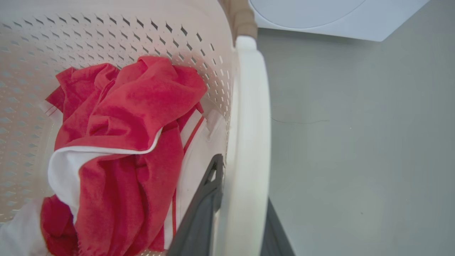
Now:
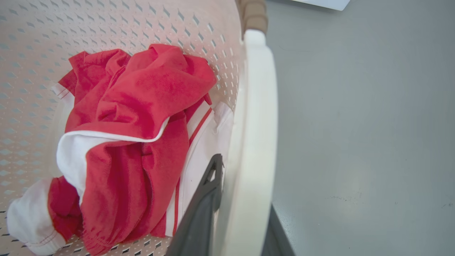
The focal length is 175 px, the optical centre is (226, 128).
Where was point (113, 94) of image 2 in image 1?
moved
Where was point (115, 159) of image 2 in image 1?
moved
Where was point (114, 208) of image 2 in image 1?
moved
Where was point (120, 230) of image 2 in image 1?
moved
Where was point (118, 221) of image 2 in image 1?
moved
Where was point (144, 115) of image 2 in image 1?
moved
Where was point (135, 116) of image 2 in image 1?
moved
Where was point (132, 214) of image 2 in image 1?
moved
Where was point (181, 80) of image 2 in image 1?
moved
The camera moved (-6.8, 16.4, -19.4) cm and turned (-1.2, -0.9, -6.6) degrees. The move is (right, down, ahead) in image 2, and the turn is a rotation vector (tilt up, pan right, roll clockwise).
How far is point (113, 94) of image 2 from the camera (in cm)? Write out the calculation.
In image 1: it moved, so can't triangulate
Depth by eye: about 13.7 cm
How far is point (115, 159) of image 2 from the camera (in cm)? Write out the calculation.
In image 1: it moved, so can't triangulate
Depth by eye: about 14.5 cm
